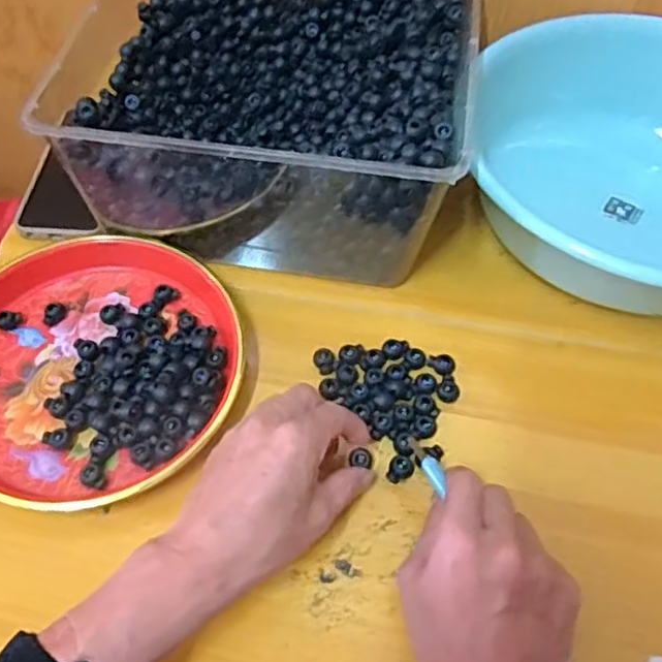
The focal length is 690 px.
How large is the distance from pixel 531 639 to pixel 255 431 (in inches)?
7.07

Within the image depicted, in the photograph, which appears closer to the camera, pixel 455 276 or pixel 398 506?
pixel 398 506

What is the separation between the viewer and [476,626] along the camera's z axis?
37.0 cm

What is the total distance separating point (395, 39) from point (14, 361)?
1.267 ft

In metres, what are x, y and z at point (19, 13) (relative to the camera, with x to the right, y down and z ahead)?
(-0.315, -0.320, 0.664)

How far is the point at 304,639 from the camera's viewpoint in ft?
1.352

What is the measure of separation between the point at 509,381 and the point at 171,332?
0.817ft

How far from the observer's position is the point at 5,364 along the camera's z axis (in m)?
0.495

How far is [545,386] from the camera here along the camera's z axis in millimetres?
509

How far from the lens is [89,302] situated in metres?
0.525

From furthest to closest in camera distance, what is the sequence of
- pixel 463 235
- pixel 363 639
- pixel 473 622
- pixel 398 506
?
pixel 463 235
pixel 398 506
pixel 363 639
pixel 473 622

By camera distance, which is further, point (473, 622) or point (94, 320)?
point (94, 320)

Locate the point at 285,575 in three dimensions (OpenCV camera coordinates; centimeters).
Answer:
(-2.9, 15.0, 43.2)

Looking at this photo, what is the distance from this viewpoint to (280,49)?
0.606m

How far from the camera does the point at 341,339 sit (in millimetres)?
517

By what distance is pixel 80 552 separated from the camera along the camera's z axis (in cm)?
43.6

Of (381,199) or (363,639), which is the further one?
(381,199)

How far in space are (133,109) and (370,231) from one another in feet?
0.719

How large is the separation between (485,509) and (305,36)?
42.6cm

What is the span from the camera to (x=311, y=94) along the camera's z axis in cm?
58.4

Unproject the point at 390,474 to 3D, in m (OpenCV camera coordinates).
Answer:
(0.038, 0.094, 0.465)

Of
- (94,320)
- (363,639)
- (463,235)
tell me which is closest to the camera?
(363,639)

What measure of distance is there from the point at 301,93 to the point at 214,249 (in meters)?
0.162
